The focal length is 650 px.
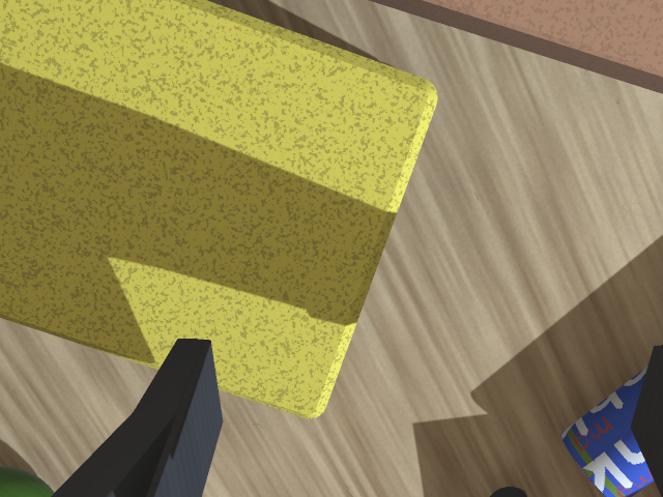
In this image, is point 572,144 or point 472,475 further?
point 472,475

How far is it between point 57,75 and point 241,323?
2.26 inches

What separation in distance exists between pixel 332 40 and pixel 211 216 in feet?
0.174

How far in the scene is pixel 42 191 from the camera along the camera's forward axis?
5.00 inches

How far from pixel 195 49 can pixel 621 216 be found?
0.104m

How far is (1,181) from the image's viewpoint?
12.7 centimetres

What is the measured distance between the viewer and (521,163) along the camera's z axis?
15.2 cm

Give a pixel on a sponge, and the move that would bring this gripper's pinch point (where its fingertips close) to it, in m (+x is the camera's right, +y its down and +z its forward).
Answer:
(166, 181), offset (-0.049, -0.037, 0.008)

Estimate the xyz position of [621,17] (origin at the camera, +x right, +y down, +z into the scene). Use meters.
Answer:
(0.053, -0.042, 0.115)

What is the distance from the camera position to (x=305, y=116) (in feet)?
0.390

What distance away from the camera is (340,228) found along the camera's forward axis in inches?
4.86

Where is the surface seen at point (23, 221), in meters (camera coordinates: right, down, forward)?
(-0.060, -0.005, 0.129)

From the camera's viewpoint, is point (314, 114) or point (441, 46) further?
point (441, 46)

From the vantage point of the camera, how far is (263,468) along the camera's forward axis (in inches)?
7.02

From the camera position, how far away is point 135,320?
132mm

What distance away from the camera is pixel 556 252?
0.156 meters

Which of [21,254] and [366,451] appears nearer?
[21,254]

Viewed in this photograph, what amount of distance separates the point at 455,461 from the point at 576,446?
0.034 meters
